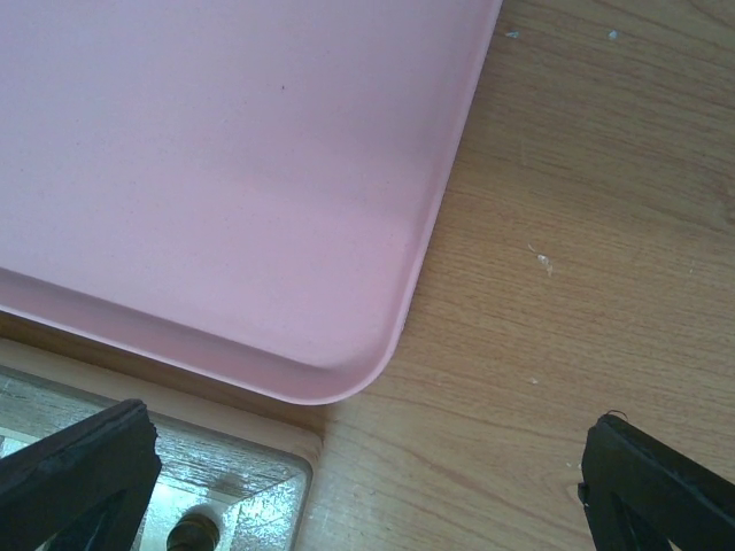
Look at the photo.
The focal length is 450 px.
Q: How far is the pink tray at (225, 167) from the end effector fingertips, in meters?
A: 0.123 meters
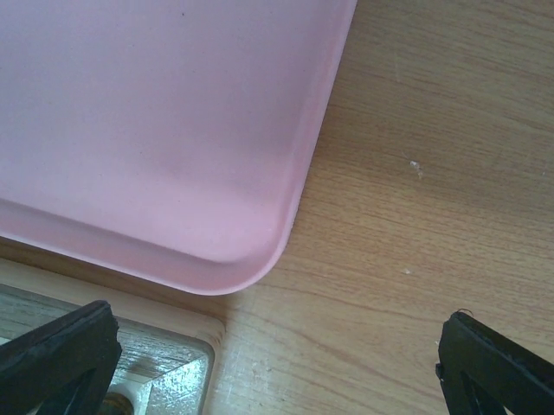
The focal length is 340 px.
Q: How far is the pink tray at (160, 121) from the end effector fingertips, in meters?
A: 0.103 meters
